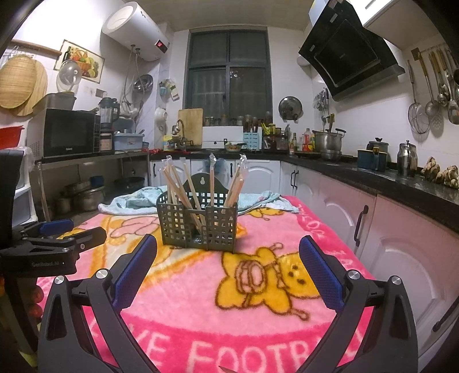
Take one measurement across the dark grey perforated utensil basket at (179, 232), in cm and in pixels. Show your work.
Physical size ≈ 17.4 cm
Opposite edges: (193, 248), (200, 173)
Size in pixels = √((200 - 193)² + (248 - 173)²) = 75 px
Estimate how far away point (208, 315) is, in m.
0.199
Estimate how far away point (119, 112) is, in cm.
107.0
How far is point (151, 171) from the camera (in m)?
1.626
